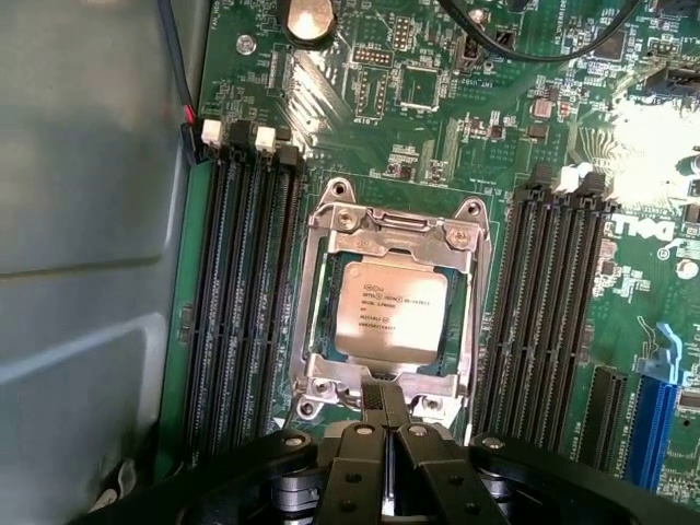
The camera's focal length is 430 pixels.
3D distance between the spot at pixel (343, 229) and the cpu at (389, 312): 3.8 centimetres
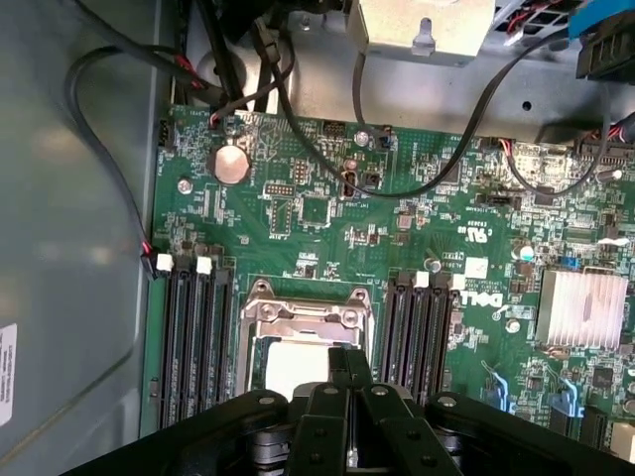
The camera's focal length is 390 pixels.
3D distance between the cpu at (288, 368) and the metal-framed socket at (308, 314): 3.2 centimetres
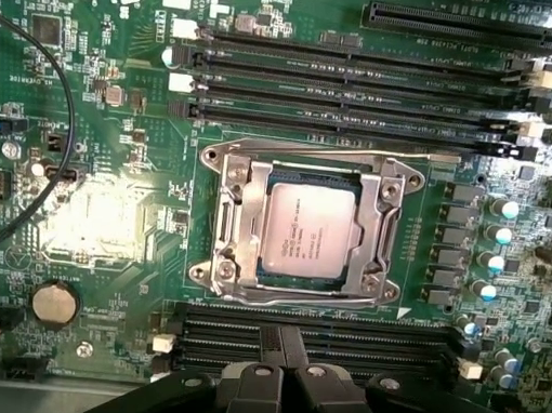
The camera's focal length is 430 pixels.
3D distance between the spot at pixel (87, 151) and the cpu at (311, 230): 10.7 centimetres
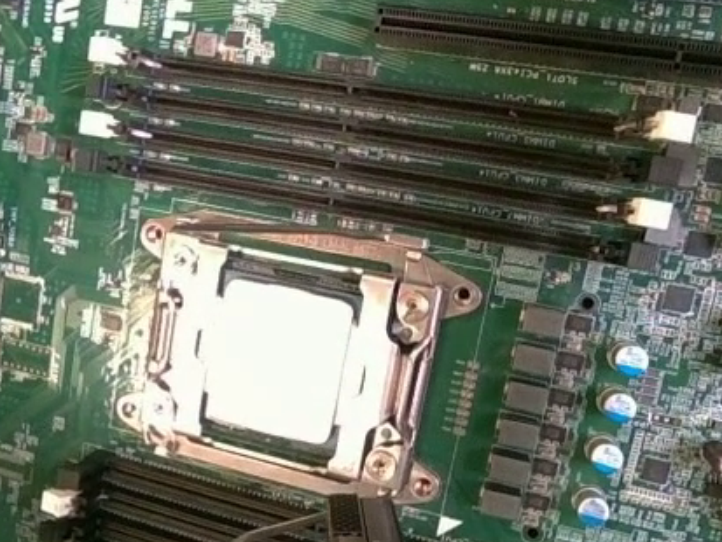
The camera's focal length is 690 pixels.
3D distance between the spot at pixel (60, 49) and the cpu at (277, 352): 11.7 centimetres
